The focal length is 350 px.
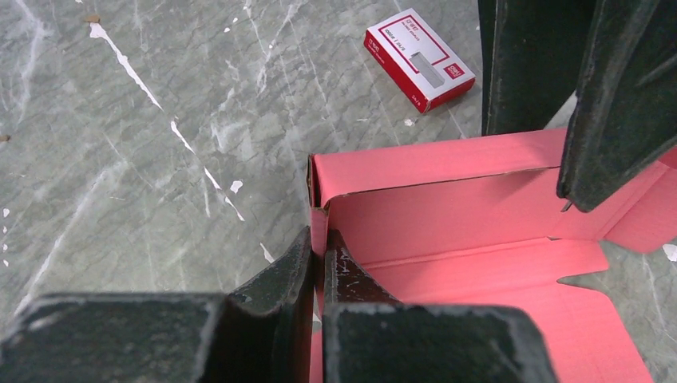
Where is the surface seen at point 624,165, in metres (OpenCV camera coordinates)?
(0.083, -0.008, 0.099)

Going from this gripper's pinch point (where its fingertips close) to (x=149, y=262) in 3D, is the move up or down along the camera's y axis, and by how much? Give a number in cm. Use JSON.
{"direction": "down", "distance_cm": 1.9}

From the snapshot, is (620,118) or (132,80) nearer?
(620,118)

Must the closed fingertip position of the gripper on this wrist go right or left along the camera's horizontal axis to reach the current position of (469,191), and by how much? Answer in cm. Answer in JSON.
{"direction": "right", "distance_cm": 5.9}

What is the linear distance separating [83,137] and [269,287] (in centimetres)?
19.7

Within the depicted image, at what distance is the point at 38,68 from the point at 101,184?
4.17 inches

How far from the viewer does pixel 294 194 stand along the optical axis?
19.7 centimetres

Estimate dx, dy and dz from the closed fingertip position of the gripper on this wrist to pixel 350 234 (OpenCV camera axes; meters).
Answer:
(0.012, 0.001, 0.004)

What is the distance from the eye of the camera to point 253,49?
0.237 metres

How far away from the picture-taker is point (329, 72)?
0.754 feet

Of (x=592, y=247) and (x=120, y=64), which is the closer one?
(x=592, y=247)

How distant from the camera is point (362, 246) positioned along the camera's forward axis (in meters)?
0.161

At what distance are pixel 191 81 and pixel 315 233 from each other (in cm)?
16.8

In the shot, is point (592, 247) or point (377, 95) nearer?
point (592, 247)

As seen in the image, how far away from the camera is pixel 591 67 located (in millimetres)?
89

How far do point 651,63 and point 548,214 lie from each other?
0.294ft

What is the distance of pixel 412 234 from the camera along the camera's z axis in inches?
6.29

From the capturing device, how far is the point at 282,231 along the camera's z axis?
0.619 ft

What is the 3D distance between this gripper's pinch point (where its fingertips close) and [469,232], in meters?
0.072

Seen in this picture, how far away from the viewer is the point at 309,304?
96 mm

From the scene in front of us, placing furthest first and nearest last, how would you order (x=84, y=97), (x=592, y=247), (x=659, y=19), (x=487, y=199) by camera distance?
(x=84, y=97) → (x=592, y=247) → (x=487, y=199) → (x=659, y=19)

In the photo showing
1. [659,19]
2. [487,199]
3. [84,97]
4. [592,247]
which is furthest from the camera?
[84,97]

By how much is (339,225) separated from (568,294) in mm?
127

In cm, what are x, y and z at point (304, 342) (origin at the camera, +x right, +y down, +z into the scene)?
(-0.8, 3.6, 8.3)

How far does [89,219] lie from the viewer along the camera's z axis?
0.190 m

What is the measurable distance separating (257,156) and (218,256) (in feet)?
0.203

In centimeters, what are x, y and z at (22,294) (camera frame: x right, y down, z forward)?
(-16.1, 5.1, 17.5)
